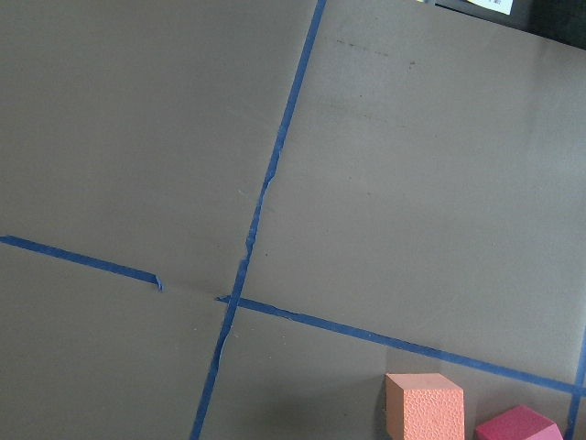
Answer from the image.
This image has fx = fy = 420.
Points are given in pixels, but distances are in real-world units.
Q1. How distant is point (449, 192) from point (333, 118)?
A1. 158 mm

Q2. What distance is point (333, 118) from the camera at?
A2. 490 mm

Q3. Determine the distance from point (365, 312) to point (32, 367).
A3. 361 mm

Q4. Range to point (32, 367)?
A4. 446 mm

